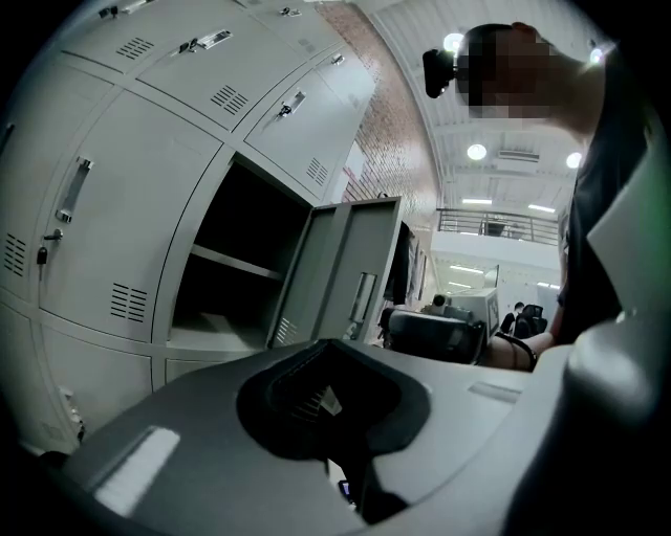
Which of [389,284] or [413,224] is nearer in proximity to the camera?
[389,284]

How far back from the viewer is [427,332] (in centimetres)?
14.2

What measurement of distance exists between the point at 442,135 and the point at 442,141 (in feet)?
0.622

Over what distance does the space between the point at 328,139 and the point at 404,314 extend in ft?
1.799

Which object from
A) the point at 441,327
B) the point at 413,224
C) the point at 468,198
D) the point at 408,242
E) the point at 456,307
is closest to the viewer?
the point at 441,327

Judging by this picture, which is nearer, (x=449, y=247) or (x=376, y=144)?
(x=376, y=144)

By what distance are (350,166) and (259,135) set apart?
1102mm

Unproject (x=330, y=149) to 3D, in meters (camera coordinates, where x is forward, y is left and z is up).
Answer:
(0.445, 0.017, 0.383)

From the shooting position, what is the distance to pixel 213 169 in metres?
0.231

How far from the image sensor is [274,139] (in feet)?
1.011

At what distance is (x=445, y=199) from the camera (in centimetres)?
449.1

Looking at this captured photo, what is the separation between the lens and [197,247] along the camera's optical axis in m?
0.250

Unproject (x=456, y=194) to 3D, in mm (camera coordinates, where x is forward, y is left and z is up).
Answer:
(4114, -3886, 2341)

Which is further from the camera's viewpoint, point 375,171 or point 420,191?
point 420,191

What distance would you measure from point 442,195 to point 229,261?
6135 mm

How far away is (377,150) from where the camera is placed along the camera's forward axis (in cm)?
149.9

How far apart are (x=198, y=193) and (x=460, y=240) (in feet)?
18.261

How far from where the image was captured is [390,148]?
1.729m

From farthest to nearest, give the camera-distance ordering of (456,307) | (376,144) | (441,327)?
(376,144)
(456,307)
(441,327)

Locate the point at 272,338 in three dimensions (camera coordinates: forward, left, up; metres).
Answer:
(0.385, 0.171, -0.194)

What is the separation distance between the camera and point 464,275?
4460mm

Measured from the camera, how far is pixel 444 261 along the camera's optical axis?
471.7 centimetres

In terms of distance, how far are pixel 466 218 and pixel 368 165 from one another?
14.801 feet
